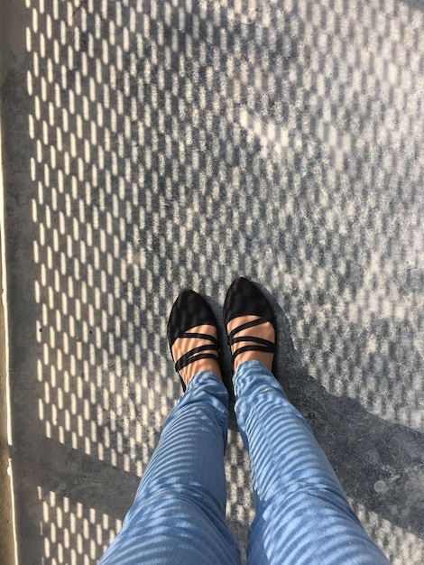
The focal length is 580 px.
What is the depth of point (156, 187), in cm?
108.3
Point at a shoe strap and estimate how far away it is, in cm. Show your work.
Pixel: (248, 326)
Endpoints: (228, 337), (270, 316)
Size in pixels = sqrt((270 - 228)^2 + (337 - 316)^2) = 47 px
Physical size: about 8.5 cm
Distance from the camera = focal length * physical size / size in pixels = 580 * 8.5 / 47 = 104.9 cm
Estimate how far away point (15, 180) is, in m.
1.106
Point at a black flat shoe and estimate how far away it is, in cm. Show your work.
Pixel: (187, 320)
Endpoints: (185, 390), (189, 291)
Size in pixels = sqrt((189 - 185)^2 + (390 - 291)^2) = 99 px
Physical size: about 18.5 cm
Distance from the camera = focal length * physical size / size in pixels = 580 * 18.5 / 99 = 108.4 cm
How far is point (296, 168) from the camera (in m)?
1.059
